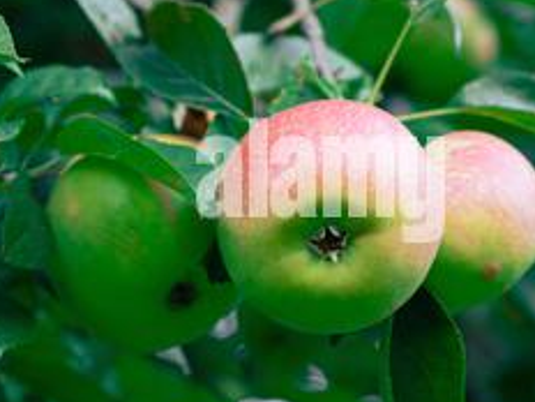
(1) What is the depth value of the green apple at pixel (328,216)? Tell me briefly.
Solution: It's roughly 60.0 cm from the lens.
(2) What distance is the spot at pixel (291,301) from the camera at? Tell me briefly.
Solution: About 61.0 cm.
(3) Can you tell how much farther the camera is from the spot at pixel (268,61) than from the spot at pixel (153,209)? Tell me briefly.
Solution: Close to 10.0 cm.
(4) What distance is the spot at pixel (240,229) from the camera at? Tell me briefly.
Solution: About 60.9 cm.
